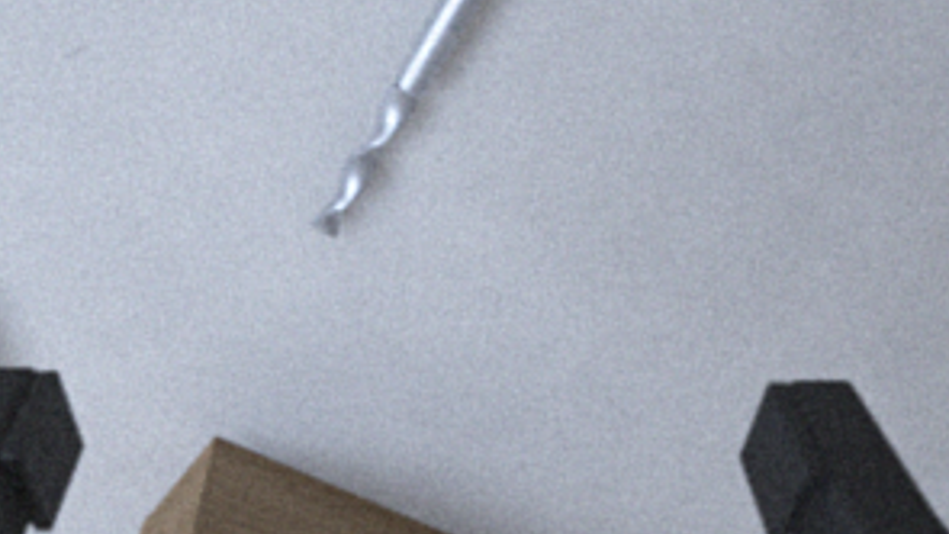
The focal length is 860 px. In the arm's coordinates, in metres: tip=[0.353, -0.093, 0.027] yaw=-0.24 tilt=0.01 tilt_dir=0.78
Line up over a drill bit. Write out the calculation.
Drill bit: at (419, 69)
Spot straight below the gripper: (415, 65)
Gap right in the image ≈ 0.001 m
Gap up in the image ≈ -0.001 m
Image right, in the arm's axes = (cos(yaw), sin(yaw)) = (cos(-0.24), sin(-0.24)) = (0.971, -0.238)
Image up, in the arm's axes = (-sin(yaw), cos(yaw)) = (0.238, 0.971)
Move = gap right * image right + gap up * image up = 0.001 * (0.971, -0.238) + (-0.001) * (0.238, 0.971) = (0.001, -0.001) m
Target = tip + move = (0.353, -0.093) + (0.001, -0.001) = (0.354, -0.094) m
Length of the move = sqrt(0.001^2 + (-0.001)^2) = 0.001 m
Lined up before the move (within 0.02 m)? 0.001 < 0.02, so yes
